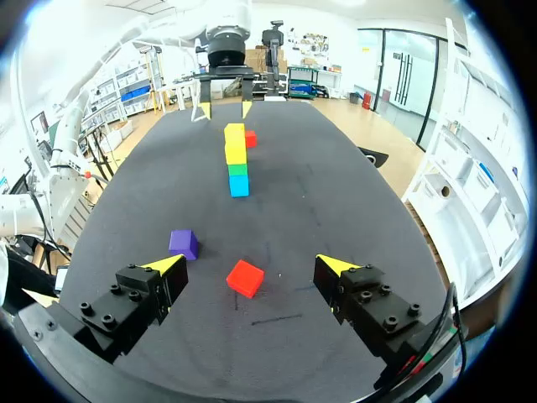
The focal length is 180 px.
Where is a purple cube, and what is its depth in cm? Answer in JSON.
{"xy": [183, 243], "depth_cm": 20.2}
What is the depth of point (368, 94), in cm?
323.7
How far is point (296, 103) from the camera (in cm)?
71.0
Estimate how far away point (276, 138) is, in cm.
44.9
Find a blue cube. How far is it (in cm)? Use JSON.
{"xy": [239, 188], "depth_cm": 29.1}
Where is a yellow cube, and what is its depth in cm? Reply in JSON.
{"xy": [236, 150], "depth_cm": 25.4}
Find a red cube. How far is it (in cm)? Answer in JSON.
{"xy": [245, 279], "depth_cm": 17.2}
